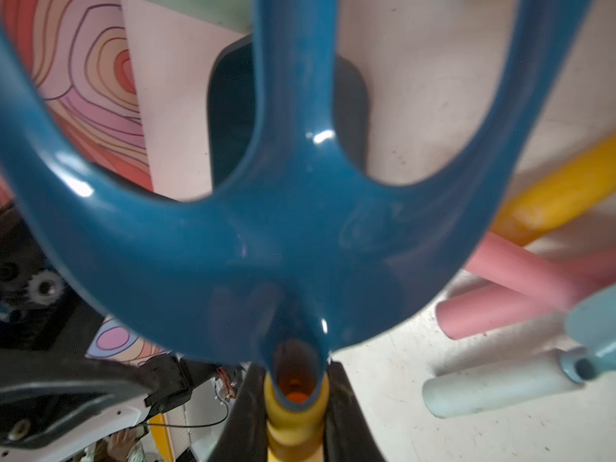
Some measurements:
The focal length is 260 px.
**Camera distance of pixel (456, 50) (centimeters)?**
16.3cm

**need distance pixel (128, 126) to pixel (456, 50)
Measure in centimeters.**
71.4cm

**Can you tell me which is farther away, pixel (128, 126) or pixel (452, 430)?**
Pixel (128, 126)

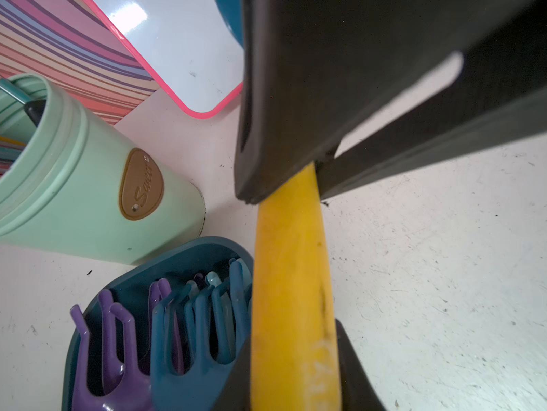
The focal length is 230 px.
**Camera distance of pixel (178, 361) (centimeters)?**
17.4cm

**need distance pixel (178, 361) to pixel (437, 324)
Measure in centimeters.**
19.7cm

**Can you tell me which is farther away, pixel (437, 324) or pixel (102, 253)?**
Pixel (102, 253)

